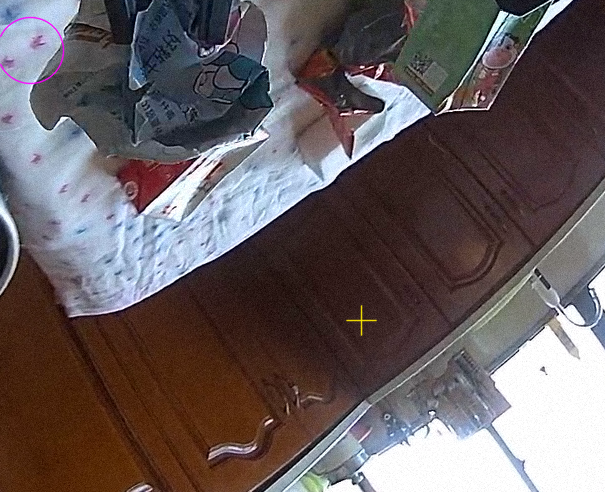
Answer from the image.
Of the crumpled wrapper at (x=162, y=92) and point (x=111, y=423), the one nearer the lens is the crumpled wrapper at (x=162, y=92).
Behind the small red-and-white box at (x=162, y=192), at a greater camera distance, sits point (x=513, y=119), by 122.8 centimeters.
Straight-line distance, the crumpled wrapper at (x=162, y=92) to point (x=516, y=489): 253.3 centimeters.
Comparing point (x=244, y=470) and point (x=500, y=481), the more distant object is point (x=500, y=481).
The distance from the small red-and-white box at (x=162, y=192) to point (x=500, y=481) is 237.5 centimeters.
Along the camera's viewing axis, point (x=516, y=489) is 207.2 centimeters out.
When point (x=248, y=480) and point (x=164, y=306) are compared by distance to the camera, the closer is point (x=248, y=480).
